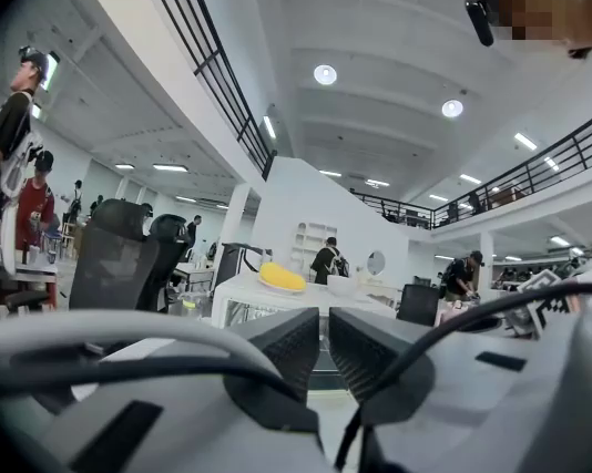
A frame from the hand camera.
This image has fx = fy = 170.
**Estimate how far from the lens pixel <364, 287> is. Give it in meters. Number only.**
3.47

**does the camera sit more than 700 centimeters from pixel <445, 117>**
no

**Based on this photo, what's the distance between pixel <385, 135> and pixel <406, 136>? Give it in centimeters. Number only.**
72

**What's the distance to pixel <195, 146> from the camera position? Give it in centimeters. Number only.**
277

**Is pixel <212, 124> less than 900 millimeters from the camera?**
no

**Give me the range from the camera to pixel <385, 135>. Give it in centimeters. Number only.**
444

